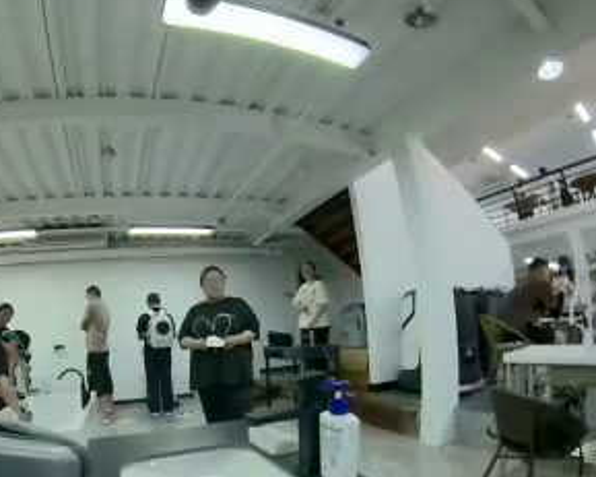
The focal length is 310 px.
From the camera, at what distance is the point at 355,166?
8.876 feet

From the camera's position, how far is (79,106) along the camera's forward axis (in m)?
1.59

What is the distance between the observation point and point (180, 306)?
3271 mm

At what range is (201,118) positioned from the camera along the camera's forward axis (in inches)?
78.53

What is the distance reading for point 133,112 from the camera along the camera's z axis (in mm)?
1761

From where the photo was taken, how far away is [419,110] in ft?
7.61
